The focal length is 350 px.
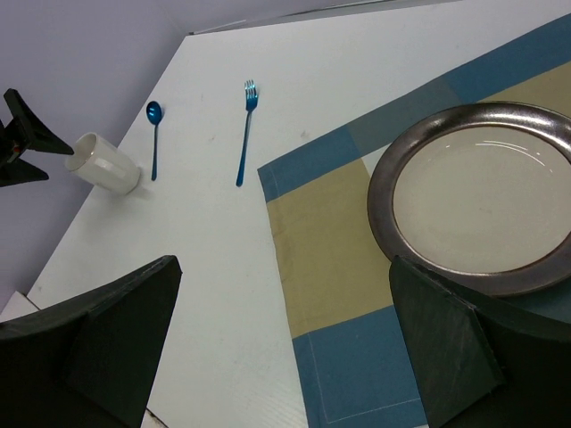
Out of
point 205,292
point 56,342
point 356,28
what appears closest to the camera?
point 56,342

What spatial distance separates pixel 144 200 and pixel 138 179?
0.058 m

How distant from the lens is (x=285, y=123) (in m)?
0.569

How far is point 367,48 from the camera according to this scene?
21.97 inches

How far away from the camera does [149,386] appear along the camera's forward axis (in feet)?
0.386

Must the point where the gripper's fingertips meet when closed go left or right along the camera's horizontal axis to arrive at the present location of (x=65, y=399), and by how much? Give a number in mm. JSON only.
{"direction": "left", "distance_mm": 46}

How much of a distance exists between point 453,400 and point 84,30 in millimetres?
897

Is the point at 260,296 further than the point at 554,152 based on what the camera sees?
Yes

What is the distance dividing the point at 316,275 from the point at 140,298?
0.329 m

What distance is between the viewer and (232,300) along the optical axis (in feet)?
1.534

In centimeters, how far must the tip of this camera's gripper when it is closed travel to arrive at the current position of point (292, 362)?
28.5

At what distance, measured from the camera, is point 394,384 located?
0.336m

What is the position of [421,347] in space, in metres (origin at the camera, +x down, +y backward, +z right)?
(0.043, -0.113, 0.045)

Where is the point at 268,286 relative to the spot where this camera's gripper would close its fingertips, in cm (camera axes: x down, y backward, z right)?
(7.4, -30.2, -1.8)

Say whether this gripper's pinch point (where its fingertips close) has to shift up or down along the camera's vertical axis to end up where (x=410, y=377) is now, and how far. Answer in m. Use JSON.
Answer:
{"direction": "down", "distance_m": 0.136}

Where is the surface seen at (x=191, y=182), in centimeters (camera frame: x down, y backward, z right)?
(-5.3, -61.8, -16.0)

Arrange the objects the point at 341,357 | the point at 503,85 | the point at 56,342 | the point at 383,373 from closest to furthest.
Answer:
the point at 56,342 < the point at 383,373 < the point at 341,357 < the point at 503,85

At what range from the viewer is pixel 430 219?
0.383m

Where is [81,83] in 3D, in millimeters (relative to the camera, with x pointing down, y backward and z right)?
(-278, -746, -431)

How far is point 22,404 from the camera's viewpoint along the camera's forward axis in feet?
0.211

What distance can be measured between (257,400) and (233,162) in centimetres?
35.7

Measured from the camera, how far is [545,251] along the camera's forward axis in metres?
0.318

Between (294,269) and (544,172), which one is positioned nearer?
(544,172)

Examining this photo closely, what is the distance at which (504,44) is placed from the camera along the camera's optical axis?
0.441m

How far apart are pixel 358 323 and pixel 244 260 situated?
18.2 cm

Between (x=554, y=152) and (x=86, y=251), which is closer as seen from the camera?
(x=554, y=152)

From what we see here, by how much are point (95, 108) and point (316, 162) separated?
56.7cm
